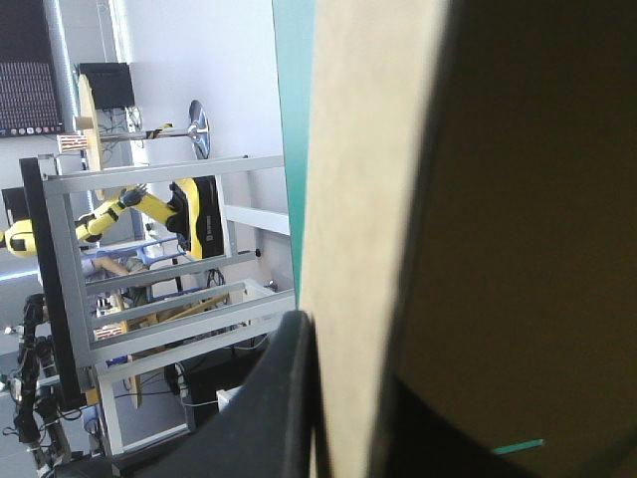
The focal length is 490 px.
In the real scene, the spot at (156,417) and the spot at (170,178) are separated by 1.53 m, point to point.
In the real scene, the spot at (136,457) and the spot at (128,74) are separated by 4.70 m, point to point.
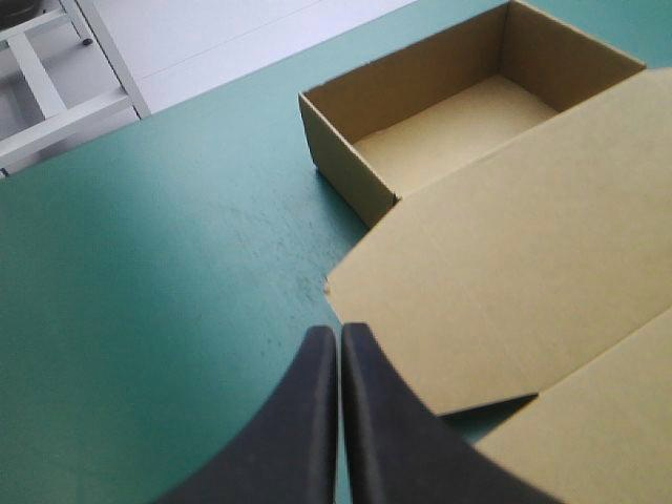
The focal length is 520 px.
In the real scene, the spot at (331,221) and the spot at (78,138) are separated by 1.97 m, point to point.
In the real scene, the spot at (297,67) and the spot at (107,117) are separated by 1.54 m, point to point.
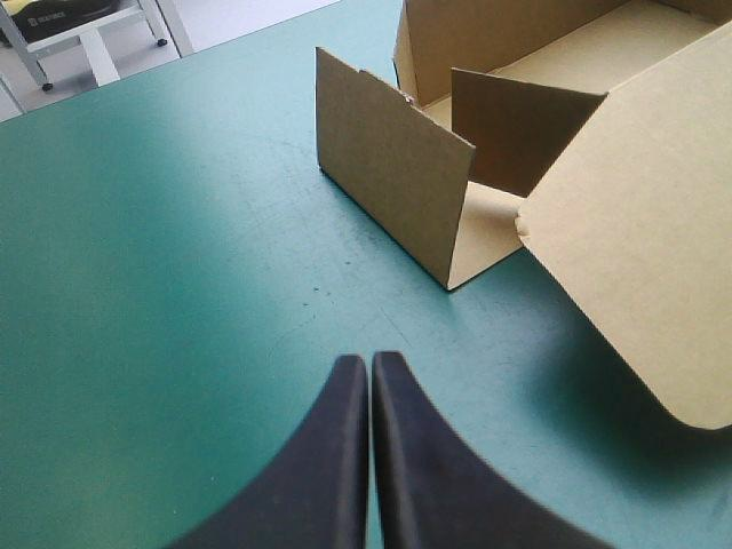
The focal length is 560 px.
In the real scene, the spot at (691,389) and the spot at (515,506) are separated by 0.21 m, point to point.
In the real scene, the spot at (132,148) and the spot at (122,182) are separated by 0.05 m, point to point.
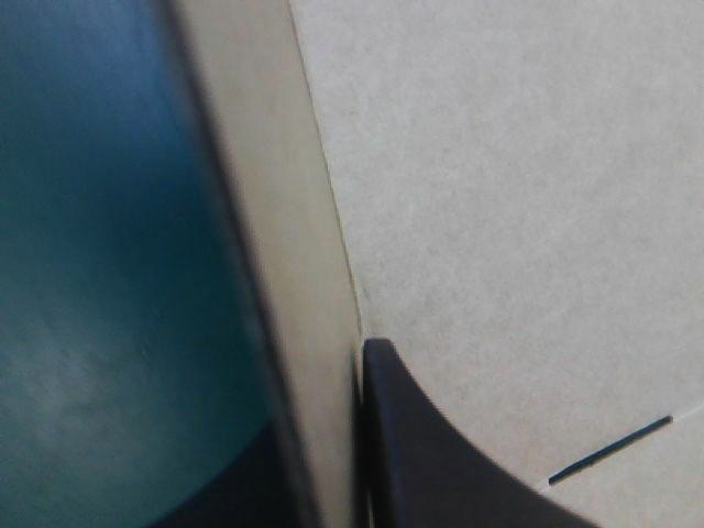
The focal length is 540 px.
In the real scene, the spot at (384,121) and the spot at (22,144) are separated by 0.11 m, point to point.
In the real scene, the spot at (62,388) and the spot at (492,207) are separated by 0.16 m, point to point.
